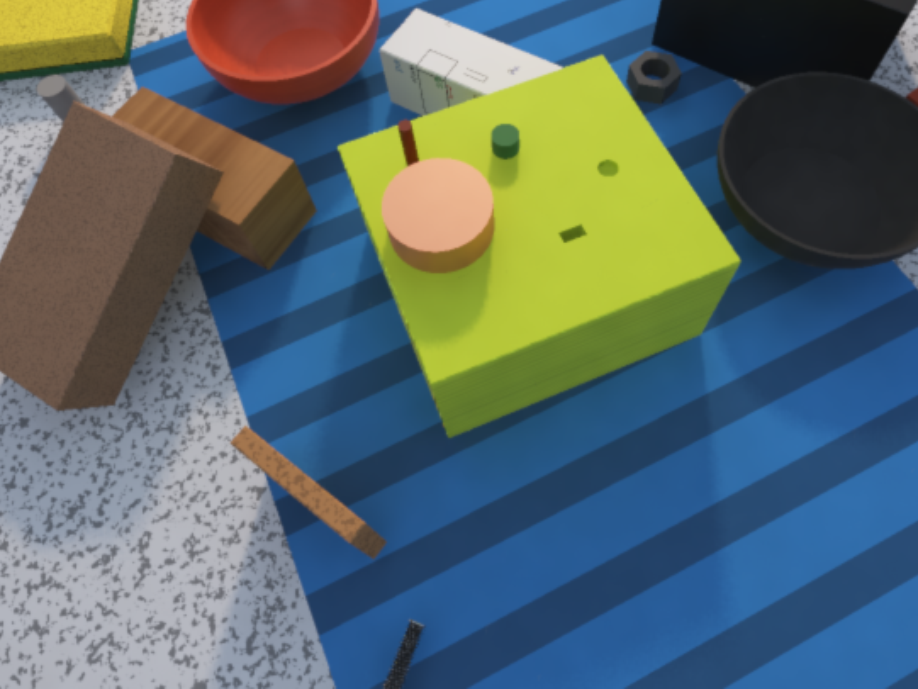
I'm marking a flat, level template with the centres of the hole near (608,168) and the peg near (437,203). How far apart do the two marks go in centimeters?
7.5
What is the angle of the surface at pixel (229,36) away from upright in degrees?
41
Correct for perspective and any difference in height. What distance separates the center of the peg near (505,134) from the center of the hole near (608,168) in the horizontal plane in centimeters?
4.5
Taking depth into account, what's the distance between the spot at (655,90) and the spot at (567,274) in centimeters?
17.2
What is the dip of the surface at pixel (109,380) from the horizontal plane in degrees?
90
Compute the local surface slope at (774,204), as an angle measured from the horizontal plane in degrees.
0
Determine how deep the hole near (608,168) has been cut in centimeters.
0.3
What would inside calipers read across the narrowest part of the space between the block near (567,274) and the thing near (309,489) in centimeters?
5.1
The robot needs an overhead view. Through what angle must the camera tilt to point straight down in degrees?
23
